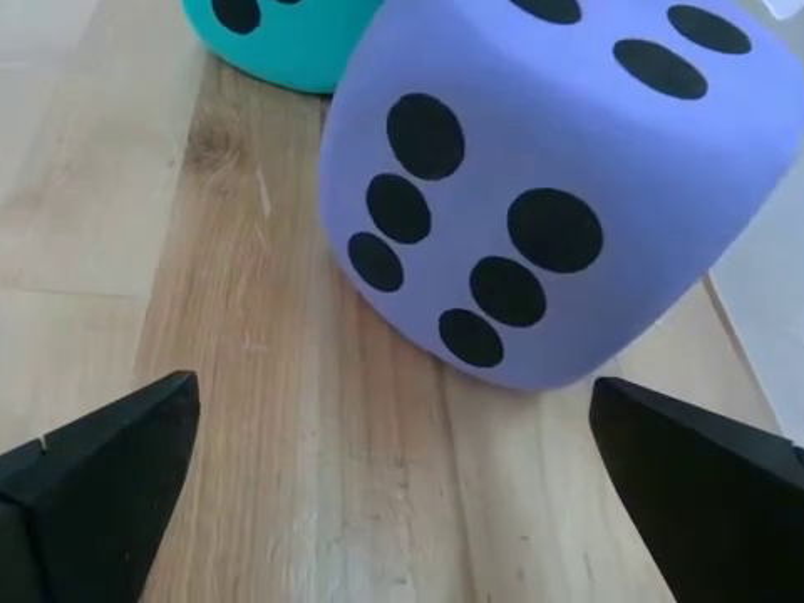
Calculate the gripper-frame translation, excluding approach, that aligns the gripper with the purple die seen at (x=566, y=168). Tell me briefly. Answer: Correction is 1.0 in to the right and 1.8 in up.
